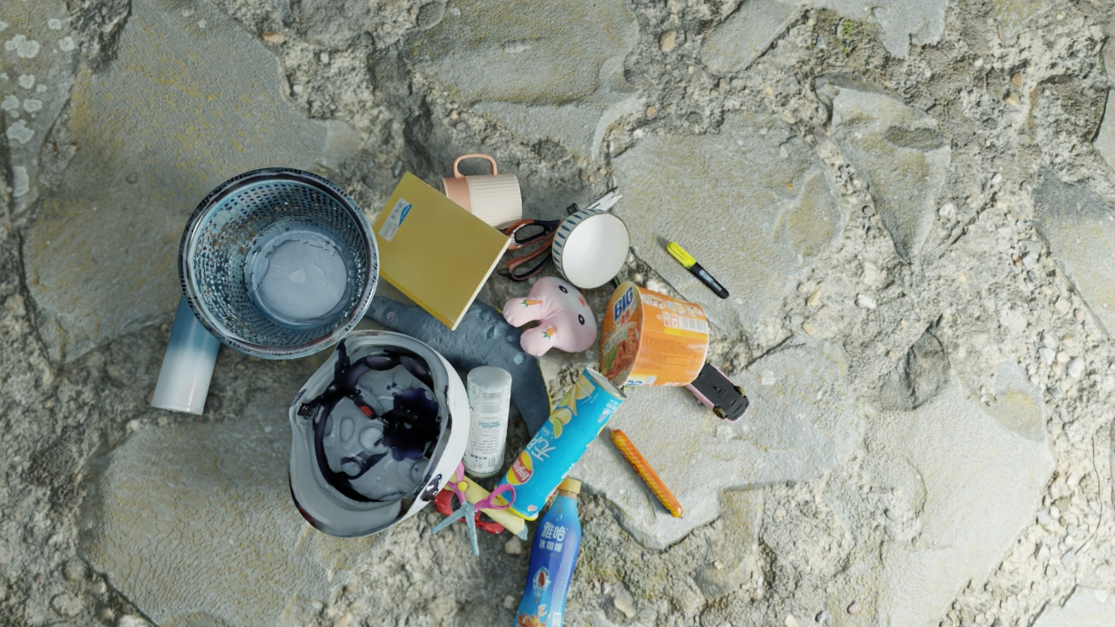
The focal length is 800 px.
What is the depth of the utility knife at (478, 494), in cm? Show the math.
Opposite edges: (450, 479), (526, 536)
Physical span parallel to the image plane ~ 12.8 cm
Span in pixels = sqrt((526 - 450)**2 + (536 - 479)**2) = 95 px
Depth = focal length * physical span / span in pixels = 800 * 12.8 / 95 = 107.8 cm
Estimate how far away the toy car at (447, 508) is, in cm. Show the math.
Opposite edges: (438, 492), (498, 534)
Physical span parallel to the image plane ~ 10.0 cm
Span in pixels = sqrt((498 - 438)**2 + (534 - 492)**2) = 73 px
Depth = focal length * physical span / span in pixels = 800 * 10.0 / 73 = 109.6 cm
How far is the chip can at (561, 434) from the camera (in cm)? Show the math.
Opposite edges: (607, 378), (510, 508)
Physical span parallel to the image plane ~ 21.8 cm
Span in pixels = sqrt((607 - 510)**2 + (508 - 378)**2) = 162 px
Depth = focal length * physical span / span in pixels = 800 * 21.8 / 162 = 107.7 cm
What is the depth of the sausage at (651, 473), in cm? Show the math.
Opposite edges: (612, 429), (682, 517)
Physical span parallel to the image plane ~ 16.2 cm
Span in pixels = sqrt((682 - 612)**2 + (517 - 429)**2) = 112 px
Depth = focal length * physical span / span in pixels = 800 * 16.2 / 112 = 115.7 cm
